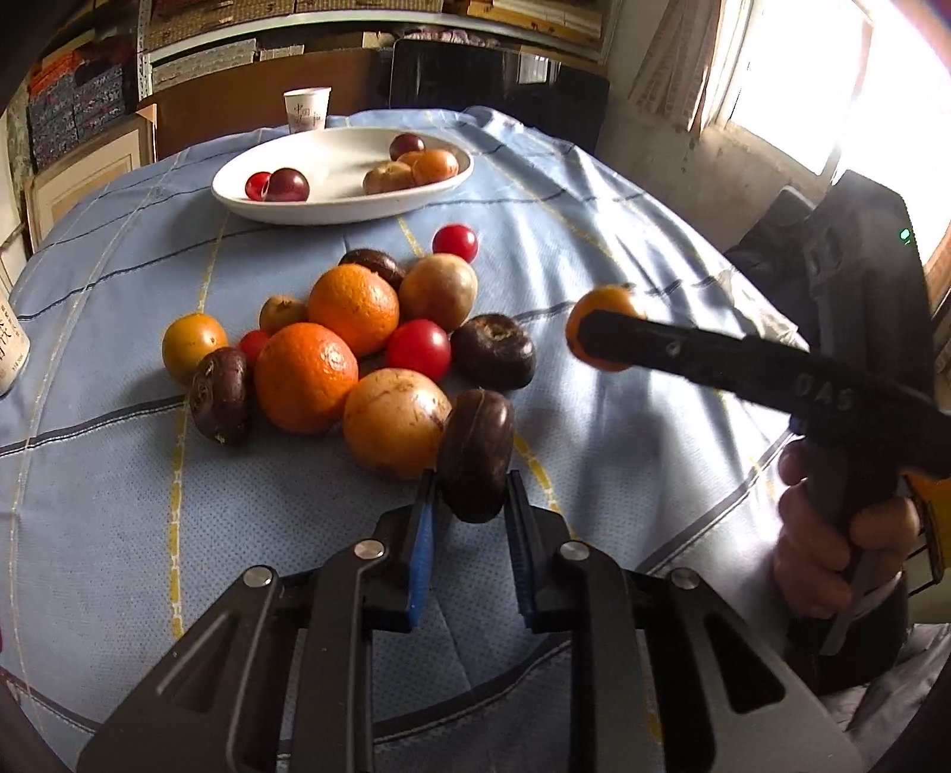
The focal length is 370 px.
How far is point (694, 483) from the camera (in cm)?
15.8
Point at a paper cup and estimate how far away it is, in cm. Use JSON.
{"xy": [306, 110], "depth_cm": 37.0}
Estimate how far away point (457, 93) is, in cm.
100.2
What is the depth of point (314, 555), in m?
0.117
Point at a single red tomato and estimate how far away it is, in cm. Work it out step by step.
Location: (455, 242)
Endpoints: (434, 234), (478, 247)
Size in the image = √((478 − 434)² + (247 − 234)²) = 46 px
Actual size ≈ 3.0 cm
Distance = focal length × actual size / size in the image = 370 × 3.0 / 46 = 24.1 cm
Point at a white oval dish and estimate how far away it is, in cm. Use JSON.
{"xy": [342, 203], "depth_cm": 21.4}
